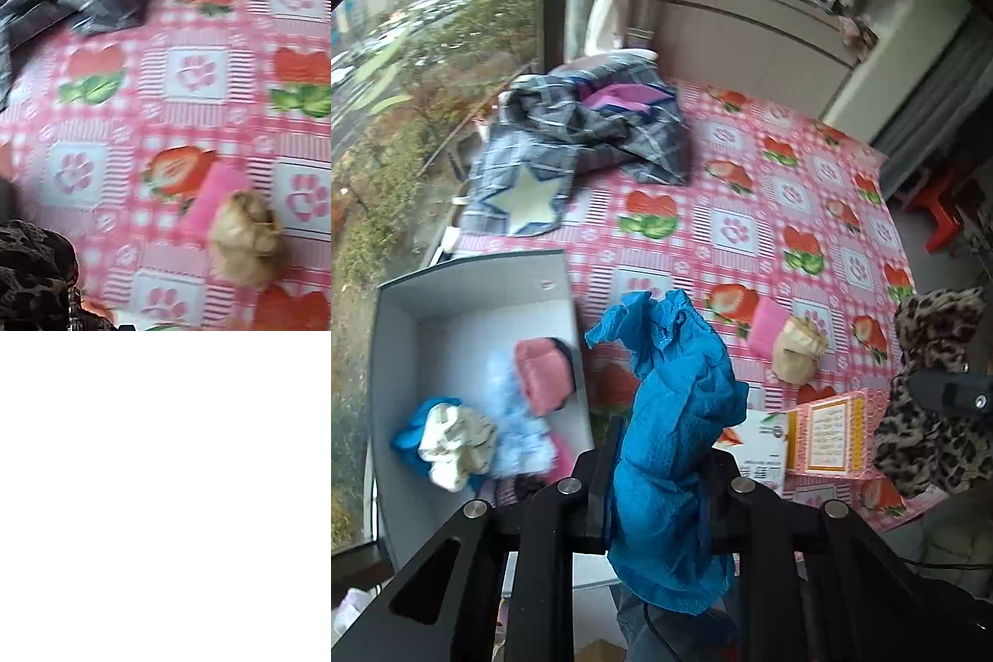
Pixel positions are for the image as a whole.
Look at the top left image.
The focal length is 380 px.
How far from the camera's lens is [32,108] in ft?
1.444

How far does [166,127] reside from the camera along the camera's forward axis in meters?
0.396

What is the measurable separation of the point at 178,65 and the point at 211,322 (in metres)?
0.271

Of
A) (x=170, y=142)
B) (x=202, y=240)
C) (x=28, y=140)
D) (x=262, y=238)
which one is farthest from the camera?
(x=28, y=140)

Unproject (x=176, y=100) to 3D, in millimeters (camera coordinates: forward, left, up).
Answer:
(404, -14, 70)

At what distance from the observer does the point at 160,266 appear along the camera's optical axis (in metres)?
0.345

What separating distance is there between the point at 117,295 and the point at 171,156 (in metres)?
0.148

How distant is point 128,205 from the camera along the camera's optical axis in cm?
37.4

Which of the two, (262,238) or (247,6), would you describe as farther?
(247,6)

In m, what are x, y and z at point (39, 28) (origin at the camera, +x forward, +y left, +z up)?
(0.462, 0.155, 0.188)

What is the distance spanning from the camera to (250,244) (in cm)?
27.9

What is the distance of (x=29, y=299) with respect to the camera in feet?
0.274

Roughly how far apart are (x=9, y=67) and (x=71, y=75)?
0.090 metres

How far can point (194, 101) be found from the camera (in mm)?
400

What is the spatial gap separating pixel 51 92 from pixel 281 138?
0.271 metres

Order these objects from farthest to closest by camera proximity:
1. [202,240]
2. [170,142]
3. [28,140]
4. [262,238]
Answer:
[28,140]
[170,142]
[202,240]
[262,238]

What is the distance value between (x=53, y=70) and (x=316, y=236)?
0.354m

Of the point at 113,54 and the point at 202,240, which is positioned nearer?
the point at 202,240

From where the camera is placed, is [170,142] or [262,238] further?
[170,142]

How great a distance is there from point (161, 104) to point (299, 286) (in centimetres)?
22.9

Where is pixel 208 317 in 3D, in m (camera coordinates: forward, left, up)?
(0.321, -0.043, -0.133)

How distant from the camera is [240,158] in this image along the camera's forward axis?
0.368 metres

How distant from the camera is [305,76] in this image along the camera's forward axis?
385 millimetres
